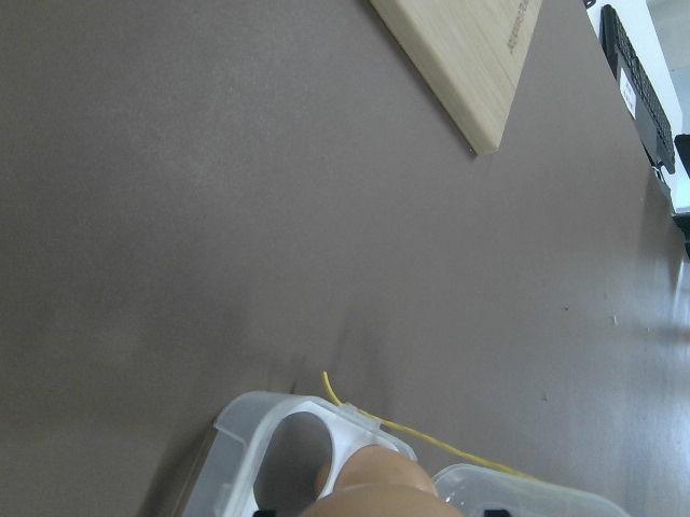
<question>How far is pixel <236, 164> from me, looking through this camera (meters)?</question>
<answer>0.224</answer>
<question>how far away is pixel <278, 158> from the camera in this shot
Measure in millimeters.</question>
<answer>241</answer>
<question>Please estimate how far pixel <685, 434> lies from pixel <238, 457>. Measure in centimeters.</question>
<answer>89.7</answer>
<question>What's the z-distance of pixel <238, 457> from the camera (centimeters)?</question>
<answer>18.7</answer>
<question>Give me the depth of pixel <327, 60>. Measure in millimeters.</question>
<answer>269</answer>
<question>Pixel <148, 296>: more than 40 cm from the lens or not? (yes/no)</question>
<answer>no</answer>
